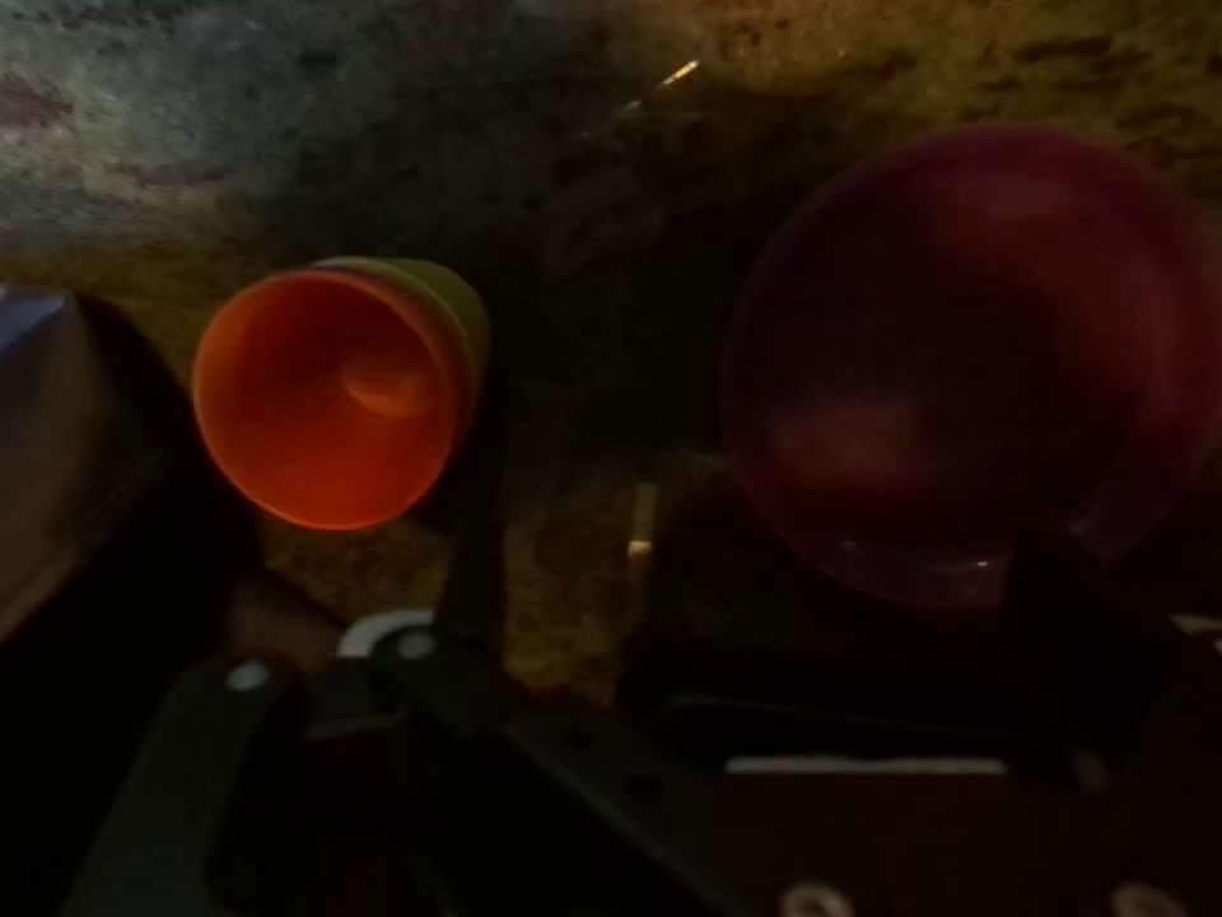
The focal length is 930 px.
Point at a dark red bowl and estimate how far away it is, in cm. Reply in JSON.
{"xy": [978, 357], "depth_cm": 37.0}
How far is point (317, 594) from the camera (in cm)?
42.9
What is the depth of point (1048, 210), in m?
0.35
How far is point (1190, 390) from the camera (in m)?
0.36
